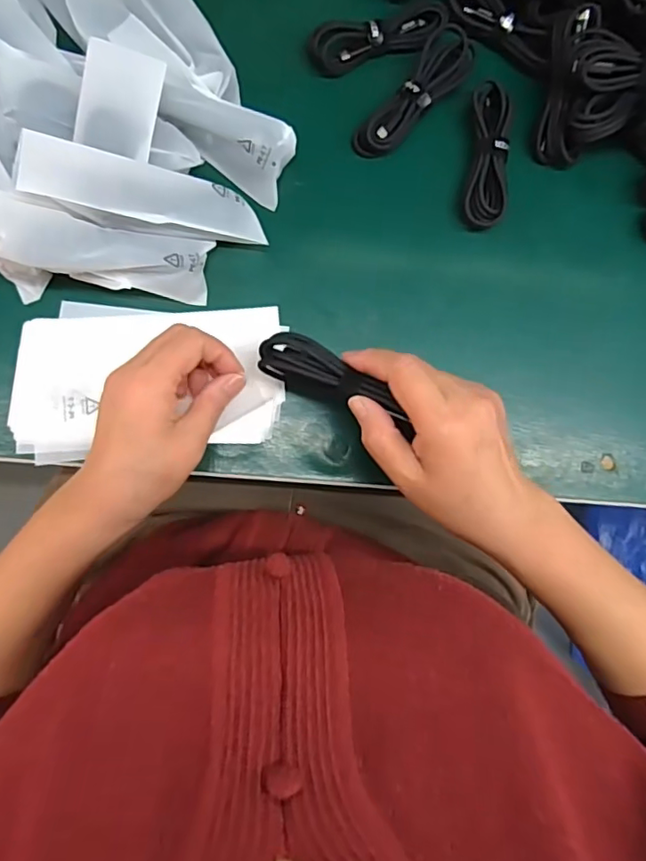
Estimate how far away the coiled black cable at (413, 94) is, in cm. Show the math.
Opposite edges: (465, 32), (364, 158)
Real span ≈ 12.2 cm
Apparent span = √((465 − 364)² + (158 − 32)²) = 161 px
Focal length ≈ 550 px
Distance from the camera = focal length × real span ÷ apparent span = 550 × 12.2 ÷ 161 = 41.7 cm
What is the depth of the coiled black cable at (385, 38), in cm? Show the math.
Opposite edges: (308, 58), (448, 15)
Real span ≈ 11.3 cm
Apparent span = √((448 − 308)² + (58 − 15)²) = 146 px
Distance from the camera = focal length × real span ÷ apparent span = 550 × 11.3 ÷ 146 = 42.6 cm
